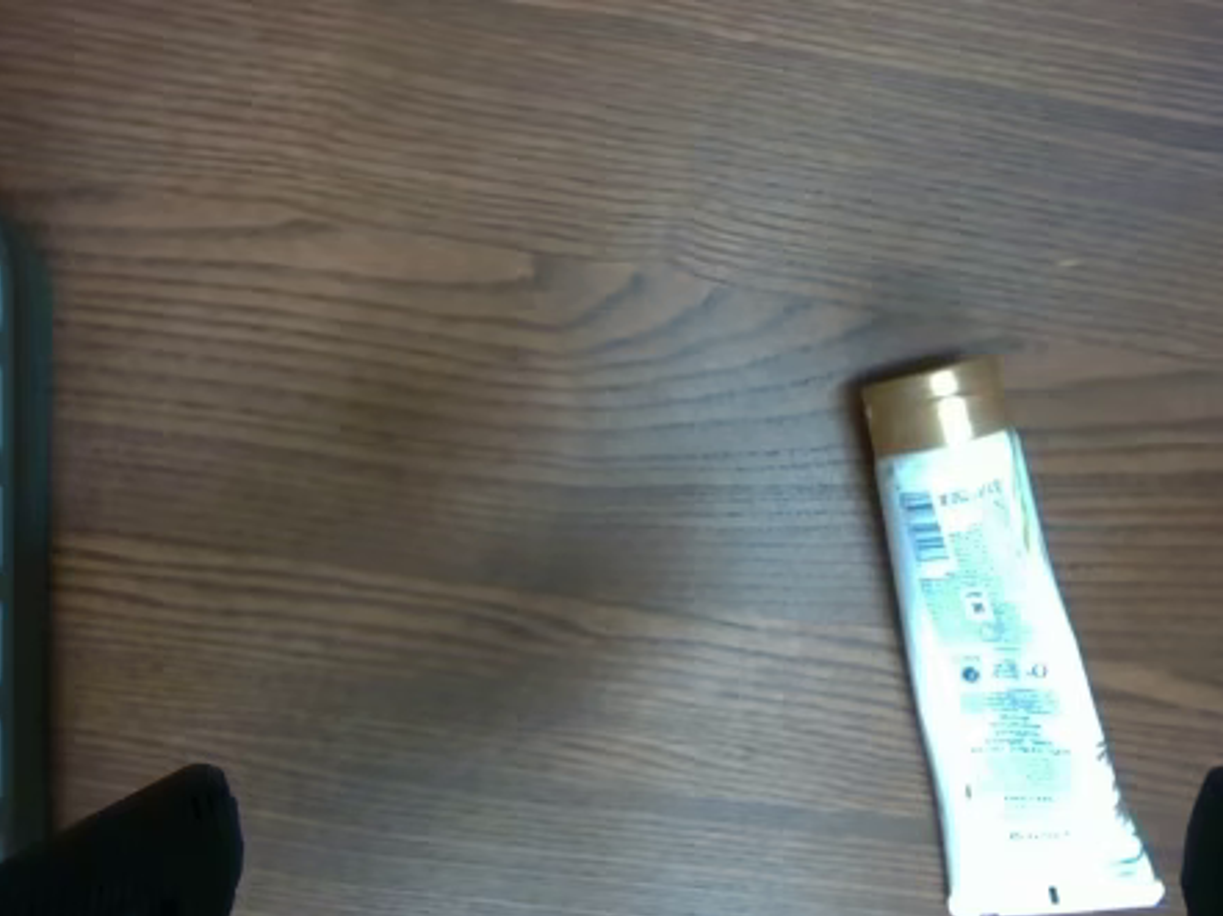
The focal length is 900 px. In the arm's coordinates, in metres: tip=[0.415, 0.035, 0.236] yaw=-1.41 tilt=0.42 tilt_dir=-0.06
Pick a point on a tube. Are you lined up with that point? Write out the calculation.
Tube: at (1041, 842)
Where the gripper would land: (634, 564)
Error right in the image ≈ 0.144 m
Error up in the image ≈ -0.095 m
Image right, in the arm's axes = (cos(yaw), sin(yaw)) = (cos(-1.41), sin(-1.41)) = (0.160, -0.987)
Image up, in the arm's axes = (-sin(yaw), cos(yaw)) = (0.987, 0.160)
Move = error right * image right + error up * image up = 0.144 * (0.160, -0.987) + (-0.095) * (0.987, 0.160) = (-0.071, -0.157) m
Goal = tip + move = (0.415, 0.035) + (-0.071, -0.157) = (0.344, -0.122) m
Distance to move = sqrt((-0.071)^2 + (-0.157)^2) = 0.172 m
Lined up (within 0.02 m)? 0.172 >= 0.02, so no
